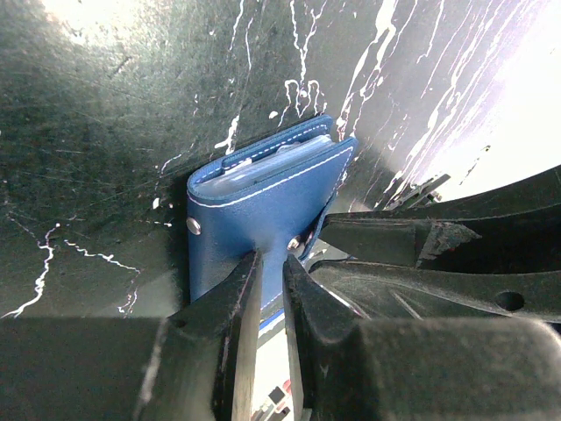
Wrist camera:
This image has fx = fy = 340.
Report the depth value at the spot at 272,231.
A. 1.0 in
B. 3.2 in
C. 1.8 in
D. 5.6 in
D.
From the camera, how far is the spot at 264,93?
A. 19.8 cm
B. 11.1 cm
B.
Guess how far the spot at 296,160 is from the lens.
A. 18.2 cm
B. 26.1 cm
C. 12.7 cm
C.
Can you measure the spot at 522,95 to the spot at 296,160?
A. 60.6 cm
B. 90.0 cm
A.
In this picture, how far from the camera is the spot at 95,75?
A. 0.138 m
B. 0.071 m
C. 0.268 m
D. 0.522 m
B.
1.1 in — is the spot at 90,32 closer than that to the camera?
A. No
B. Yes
A.
